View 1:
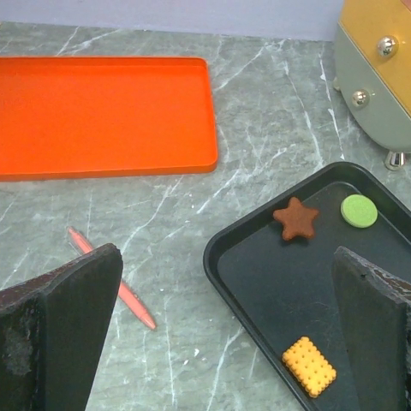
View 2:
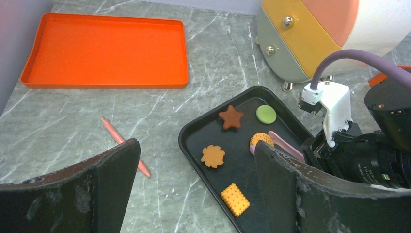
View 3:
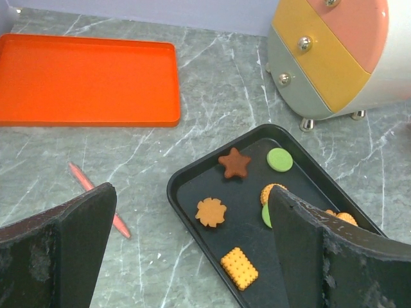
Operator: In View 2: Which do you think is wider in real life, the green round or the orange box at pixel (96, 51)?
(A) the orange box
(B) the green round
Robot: A
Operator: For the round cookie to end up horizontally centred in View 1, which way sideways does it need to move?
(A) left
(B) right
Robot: A
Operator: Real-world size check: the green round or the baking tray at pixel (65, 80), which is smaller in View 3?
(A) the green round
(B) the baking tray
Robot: A
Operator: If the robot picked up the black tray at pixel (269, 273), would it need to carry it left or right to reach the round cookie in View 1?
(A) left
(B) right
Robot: B
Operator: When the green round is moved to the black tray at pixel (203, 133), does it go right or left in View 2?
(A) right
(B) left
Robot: B
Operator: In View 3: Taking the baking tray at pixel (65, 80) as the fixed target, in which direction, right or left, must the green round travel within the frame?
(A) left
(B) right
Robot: A
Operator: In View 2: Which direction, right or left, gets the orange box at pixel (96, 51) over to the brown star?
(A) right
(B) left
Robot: A
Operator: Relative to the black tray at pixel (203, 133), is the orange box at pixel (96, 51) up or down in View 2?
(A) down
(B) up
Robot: B
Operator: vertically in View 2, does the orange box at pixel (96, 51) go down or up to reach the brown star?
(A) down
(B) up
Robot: A
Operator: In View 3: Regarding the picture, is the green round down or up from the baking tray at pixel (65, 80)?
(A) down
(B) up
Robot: A
